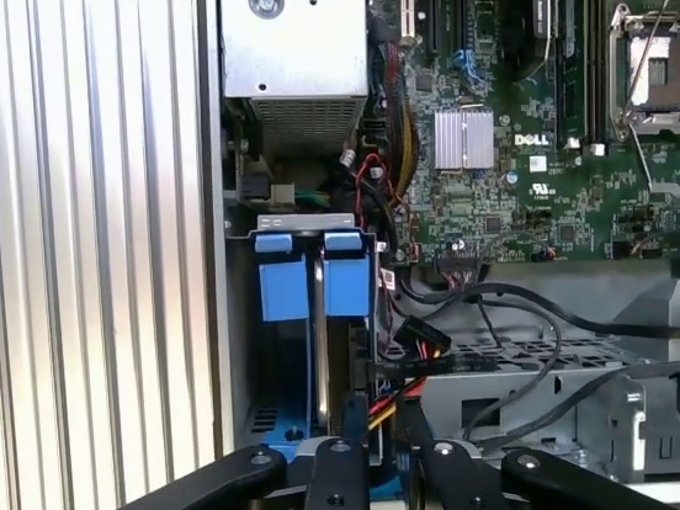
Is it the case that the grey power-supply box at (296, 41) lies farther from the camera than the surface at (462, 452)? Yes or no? Yes
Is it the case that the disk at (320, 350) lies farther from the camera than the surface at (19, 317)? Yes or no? No
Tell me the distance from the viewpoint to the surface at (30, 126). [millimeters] Somewhere near 358 mm.
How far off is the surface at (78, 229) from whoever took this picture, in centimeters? Maybe 36.3 cm.
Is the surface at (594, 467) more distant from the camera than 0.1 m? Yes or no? Yes
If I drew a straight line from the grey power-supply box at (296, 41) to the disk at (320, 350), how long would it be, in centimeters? The distance is about 13.9 cm.
